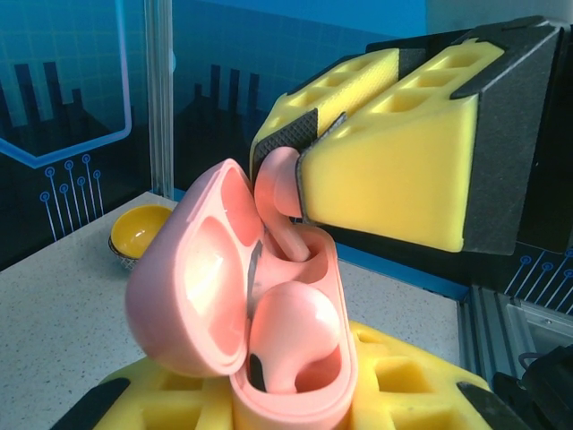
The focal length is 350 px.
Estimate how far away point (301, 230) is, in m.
0.094
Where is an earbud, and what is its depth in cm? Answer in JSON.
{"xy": [276, 184], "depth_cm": 8.2}
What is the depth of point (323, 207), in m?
0.079
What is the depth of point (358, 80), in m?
0.103
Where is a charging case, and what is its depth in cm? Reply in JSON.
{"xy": [183, 309], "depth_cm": 4.2}
